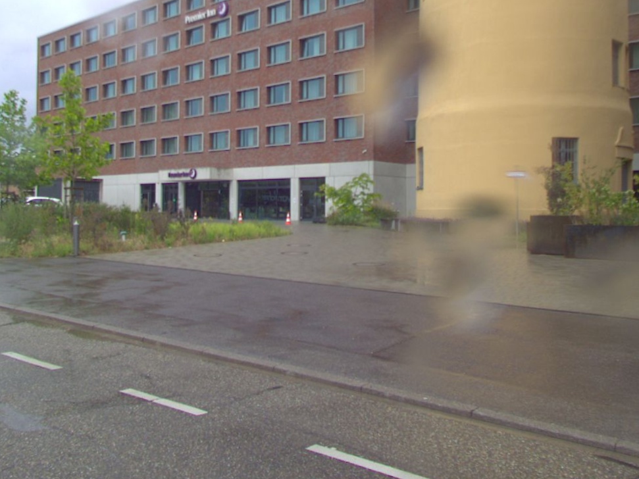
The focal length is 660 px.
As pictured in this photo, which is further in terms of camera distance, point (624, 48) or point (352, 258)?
point (624, 48)

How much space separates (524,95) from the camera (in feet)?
86.4

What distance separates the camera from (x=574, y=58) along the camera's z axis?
86.1 feet

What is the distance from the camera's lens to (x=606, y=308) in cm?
968

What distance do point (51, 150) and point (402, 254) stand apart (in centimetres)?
1461

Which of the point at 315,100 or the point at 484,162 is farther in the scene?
the point at 315,100

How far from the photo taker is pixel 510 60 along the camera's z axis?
1043 inches

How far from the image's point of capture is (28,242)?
18.0 metres

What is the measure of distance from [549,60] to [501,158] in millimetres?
4049

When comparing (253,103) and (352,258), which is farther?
(253,103)

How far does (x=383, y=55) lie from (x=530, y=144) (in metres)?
20.1

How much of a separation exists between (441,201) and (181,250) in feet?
47.3

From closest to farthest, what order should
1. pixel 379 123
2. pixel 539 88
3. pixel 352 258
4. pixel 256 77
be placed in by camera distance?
pixel 352 258
pixel 539 88
pixel 379 123
pixel 256 77

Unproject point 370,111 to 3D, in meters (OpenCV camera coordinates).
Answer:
(3.29, -8.25, 43.56)

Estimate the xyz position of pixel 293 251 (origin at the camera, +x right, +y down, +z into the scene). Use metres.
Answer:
(-0.72, 0.29, 17.44)

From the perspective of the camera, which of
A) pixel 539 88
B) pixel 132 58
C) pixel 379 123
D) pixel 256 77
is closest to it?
pixel 539 88

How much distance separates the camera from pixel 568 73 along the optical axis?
2623 centimetres

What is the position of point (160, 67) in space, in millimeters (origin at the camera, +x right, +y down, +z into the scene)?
(-14400, -15108, 57372)

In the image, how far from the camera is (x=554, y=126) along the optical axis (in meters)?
26.2

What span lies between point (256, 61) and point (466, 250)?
2848 cm

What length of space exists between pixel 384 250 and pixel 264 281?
6060 mm

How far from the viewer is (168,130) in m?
56.9

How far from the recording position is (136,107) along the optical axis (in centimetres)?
5969
